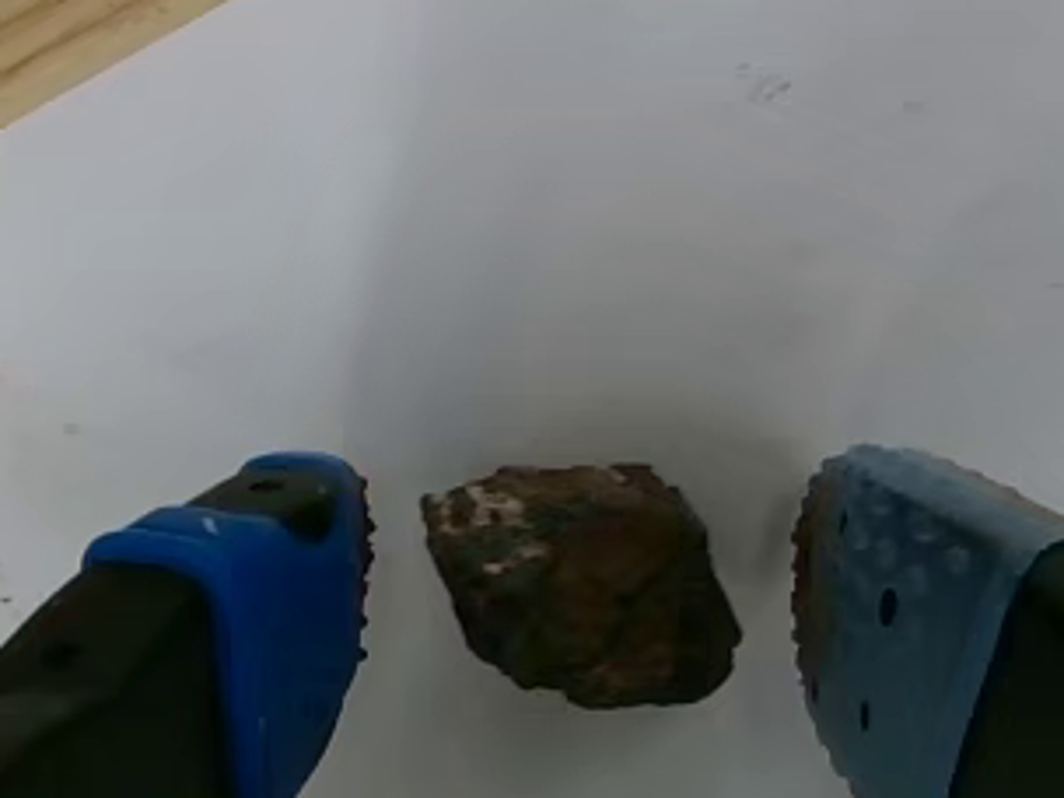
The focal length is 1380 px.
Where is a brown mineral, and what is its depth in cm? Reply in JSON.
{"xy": [579, 582], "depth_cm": 11.4}
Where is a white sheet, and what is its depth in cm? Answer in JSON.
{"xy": [1016, 75], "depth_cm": 10.5}
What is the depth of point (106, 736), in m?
0.095
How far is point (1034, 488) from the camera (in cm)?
11.9
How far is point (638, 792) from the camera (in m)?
0.135
